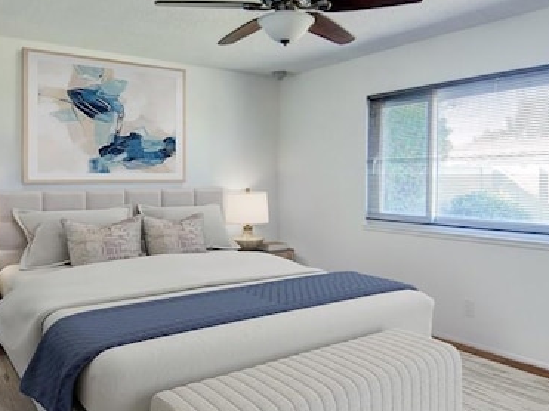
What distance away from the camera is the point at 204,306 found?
2.46 meters

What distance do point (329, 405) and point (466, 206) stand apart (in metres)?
2.68

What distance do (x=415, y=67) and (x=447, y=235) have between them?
1425mm

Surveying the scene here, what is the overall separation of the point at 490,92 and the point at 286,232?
250 cm

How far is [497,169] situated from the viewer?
383 centimetres

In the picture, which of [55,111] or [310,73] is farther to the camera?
[310,73]

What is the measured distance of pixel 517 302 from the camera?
11.8 feet

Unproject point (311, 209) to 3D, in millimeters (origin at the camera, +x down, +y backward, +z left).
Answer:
(42, -5182, -372)

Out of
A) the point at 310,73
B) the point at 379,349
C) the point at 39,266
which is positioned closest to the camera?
the point at 379,349

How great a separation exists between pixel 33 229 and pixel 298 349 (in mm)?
2403

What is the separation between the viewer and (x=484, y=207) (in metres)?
3.92

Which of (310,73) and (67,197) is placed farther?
(310,73)

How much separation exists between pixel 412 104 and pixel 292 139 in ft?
4.68

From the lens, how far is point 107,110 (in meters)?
4.29

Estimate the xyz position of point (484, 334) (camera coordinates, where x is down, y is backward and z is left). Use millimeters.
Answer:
(967, -3777, -1551)

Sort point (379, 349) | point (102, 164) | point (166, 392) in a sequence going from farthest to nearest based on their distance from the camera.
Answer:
point (102, 164), point (379, 349), point (166, 392)

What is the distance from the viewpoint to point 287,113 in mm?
5445

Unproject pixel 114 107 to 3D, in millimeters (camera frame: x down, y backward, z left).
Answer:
(-873, -4325, 1428)

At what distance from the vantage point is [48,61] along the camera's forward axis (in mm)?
3972

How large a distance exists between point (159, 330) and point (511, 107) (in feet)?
9.92

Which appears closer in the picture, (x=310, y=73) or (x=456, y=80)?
(x=456, y=80)

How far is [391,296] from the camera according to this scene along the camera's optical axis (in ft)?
9.44

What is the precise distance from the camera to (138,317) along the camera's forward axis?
7.39 ft
